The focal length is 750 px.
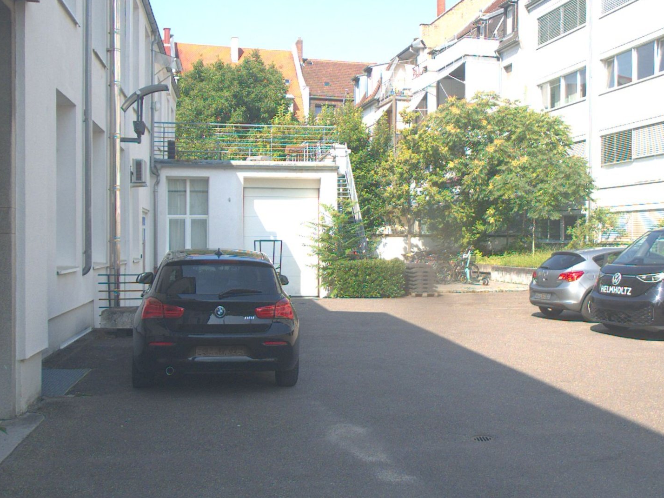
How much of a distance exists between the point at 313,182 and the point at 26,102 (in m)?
18.0

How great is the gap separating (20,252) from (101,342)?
16.9 feet

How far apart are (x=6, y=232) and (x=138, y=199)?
13745 millimetres

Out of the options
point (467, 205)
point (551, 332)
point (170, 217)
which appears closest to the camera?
point (551, 332)

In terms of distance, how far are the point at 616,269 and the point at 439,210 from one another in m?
20.9

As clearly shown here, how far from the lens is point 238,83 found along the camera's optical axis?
5216 centimetres

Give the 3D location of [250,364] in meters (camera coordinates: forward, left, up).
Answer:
(7.50, 0.81, -1.10)

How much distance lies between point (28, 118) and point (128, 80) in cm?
1104

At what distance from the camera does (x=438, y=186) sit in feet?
106

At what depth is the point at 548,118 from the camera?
30951 millimetres

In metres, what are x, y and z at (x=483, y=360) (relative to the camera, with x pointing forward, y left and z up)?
(10.10, -2.04, -1.44)

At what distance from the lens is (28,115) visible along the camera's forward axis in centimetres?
655

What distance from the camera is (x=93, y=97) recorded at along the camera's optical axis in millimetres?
12983

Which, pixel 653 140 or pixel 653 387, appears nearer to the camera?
pixel 653 387

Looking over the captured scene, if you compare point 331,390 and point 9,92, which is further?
point 331,390

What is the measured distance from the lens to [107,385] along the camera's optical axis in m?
8.14

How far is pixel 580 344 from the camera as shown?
11.8 meters

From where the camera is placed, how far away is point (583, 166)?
96.3ft

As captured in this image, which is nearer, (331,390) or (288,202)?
(331,390)

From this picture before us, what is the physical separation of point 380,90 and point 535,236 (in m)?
23.7

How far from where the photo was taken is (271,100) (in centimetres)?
5508

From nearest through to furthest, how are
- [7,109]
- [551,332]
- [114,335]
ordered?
[7,109] < [114,335] < [551,332]

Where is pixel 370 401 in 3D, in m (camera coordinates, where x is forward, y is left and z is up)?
(7.60, -0.39, -1.47)
